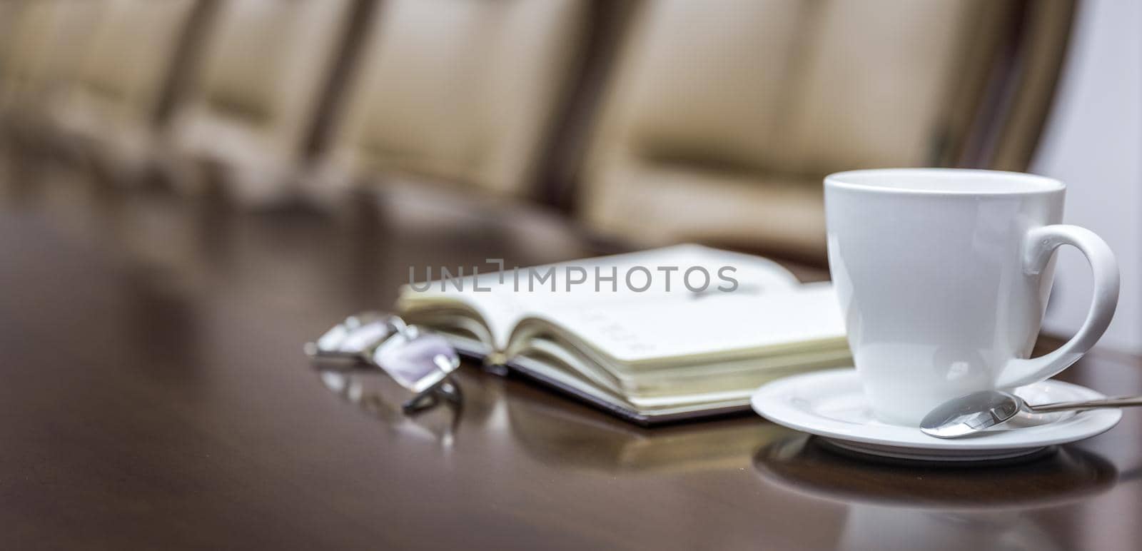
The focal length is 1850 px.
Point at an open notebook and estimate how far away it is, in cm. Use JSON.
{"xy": [641, 327], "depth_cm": 87.9}
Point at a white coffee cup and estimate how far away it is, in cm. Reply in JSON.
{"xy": [953, 280], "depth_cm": 74.4}
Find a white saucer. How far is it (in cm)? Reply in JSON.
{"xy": [873, 437], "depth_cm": 73.3}
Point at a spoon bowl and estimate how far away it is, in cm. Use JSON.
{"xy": [972, 414], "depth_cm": 74.8}
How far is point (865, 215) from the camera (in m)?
0.756
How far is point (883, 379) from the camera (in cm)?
77.2
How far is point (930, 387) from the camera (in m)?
0.763
